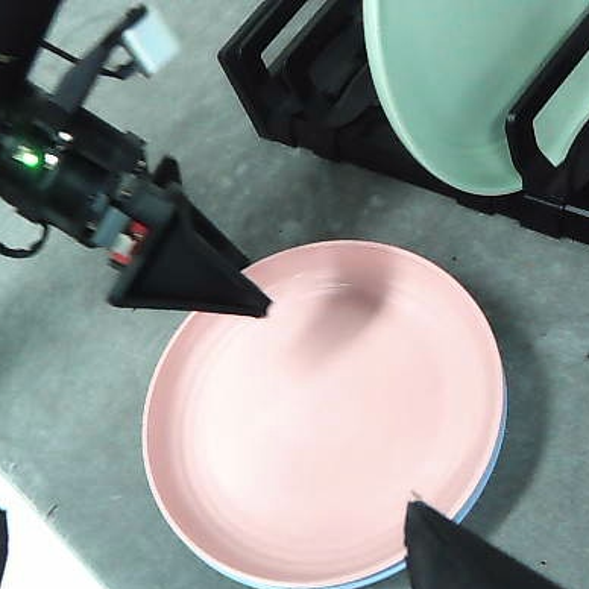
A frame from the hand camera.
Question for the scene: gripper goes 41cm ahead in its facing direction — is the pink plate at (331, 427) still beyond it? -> No
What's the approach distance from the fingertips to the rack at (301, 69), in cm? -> 40.1cm
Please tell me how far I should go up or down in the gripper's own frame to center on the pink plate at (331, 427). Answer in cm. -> 10.1cm down
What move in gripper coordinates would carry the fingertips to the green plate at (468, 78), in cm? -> 13.9cm to the right; 8.1cm up; 29.1cm forward
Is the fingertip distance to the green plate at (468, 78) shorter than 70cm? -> Yes
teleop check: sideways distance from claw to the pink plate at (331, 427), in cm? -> 7.0cm to the right
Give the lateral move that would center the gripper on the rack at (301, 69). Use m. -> 0.064m to the right
